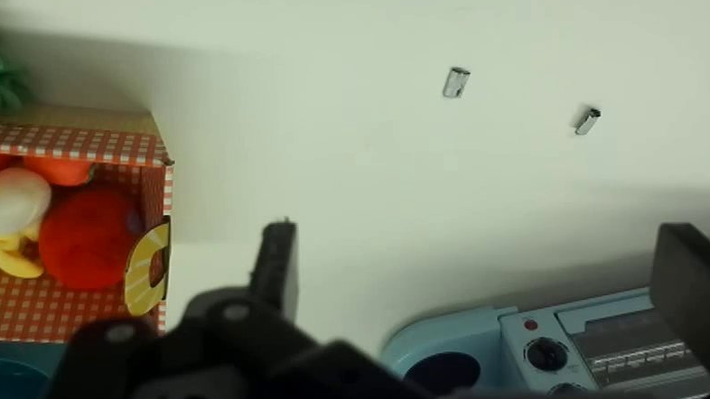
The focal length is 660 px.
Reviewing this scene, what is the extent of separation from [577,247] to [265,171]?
33.7 cm

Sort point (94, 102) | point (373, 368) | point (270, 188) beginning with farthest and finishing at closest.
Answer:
point (270, 188)
point (94, 102)
point (373, 368)

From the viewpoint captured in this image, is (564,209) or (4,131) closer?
(4,131)

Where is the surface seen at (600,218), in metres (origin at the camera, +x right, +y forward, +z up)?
(0.247, 0.674, -0.019)

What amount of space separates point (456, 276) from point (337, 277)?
125 millimetres

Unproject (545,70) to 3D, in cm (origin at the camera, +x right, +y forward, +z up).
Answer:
(16.2, 56.0, 11.0)

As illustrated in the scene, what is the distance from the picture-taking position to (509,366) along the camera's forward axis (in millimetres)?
684

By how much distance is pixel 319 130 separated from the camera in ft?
1.850

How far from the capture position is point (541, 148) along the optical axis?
61.0 centimetres

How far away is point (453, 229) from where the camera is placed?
2.142ft

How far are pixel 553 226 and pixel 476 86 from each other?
7.47 inches

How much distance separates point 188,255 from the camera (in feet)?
2.049

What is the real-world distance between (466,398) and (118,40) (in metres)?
0.462

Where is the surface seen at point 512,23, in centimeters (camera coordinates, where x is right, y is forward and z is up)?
(12.7, 53.0, 14.3)

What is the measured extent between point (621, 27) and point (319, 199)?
0.297m

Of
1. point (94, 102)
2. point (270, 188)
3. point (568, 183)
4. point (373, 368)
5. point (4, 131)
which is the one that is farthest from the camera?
point (568, 183)

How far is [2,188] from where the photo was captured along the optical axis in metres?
0.467

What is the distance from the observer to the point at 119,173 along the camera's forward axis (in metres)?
0.545

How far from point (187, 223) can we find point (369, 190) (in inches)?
6.61

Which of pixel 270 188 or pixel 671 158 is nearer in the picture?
pixel 270 188

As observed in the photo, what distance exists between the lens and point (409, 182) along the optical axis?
611 mm

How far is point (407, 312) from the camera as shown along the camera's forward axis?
0.713 m

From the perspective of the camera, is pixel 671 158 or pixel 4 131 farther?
pixel 671 158
